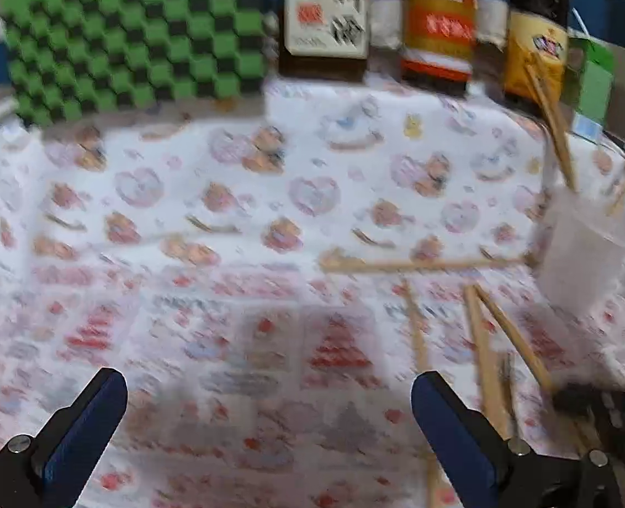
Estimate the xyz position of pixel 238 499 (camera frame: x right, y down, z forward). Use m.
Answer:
(-0.032, 0.117, 0.128)

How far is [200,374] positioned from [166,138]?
160mm

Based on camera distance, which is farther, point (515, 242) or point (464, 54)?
point (515, 242)

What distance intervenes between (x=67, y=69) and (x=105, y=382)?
7.59 inches

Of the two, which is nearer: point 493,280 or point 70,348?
point 70,348

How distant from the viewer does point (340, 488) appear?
0.14 m

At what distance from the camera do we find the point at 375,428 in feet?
0.55

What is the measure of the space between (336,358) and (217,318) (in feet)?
0.29

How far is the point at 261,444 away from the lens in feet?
0.51

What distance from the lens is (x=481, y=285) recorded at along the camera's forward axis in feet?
0.93

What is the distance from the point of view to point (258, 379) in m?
0.19

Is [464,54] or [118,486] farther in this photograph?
[464,54]

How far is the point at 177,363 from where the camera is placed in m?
0.19

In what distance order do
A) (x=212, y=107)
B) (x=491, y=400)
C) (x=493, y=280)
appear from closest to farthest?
1. (x=491, y=400)
2. (x=212, y=107)
3. (x=493, y=280)

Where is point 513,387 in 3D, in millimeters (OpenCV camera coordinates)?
(143, 88, 193)

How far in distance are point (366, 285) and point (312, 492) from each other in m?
0.17

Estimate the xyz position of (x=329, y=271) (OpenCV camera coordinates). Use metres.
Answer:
(0.014, 0.015, 0.284)

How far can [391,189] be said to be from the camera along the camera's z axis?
0.849 feet

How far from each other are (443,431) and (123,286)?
0.837 feet

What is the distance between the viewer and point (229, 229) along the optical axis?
0.26 m

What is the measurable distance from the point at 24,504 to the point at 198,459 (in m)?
0.12

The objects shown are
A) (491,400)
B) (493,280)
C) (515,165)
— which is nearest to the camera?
(491,400)

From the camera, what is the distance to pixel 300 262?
28.7 cm
